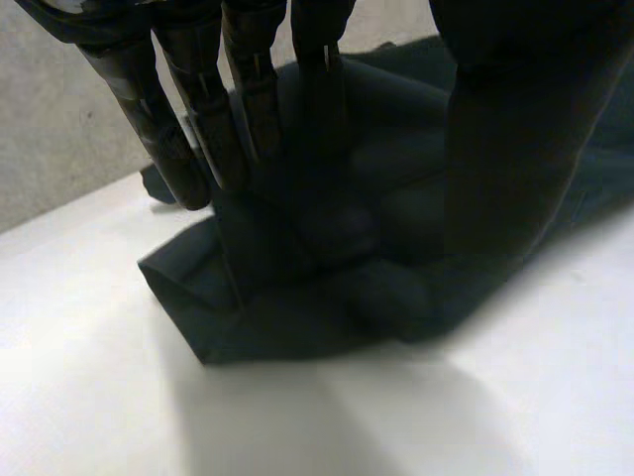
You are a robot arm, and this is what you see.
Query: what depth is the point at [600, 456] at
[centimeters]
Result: 12.4 centimeters
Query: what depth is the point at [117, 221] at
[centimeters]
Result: 42.3 centimeters
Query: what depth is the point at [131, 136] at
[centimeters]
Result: 59.6 centimeters
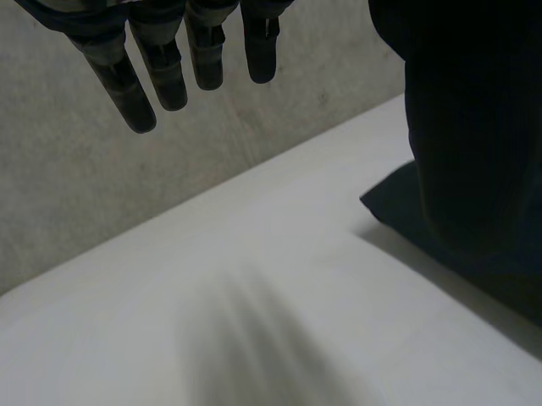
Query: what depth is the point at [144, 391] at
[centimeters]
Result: 27.1 centimeters
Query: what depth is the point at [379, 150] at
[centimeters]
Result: 54.8 centimeters
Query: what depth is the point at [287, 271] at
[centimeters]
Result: 35.2 centimeters
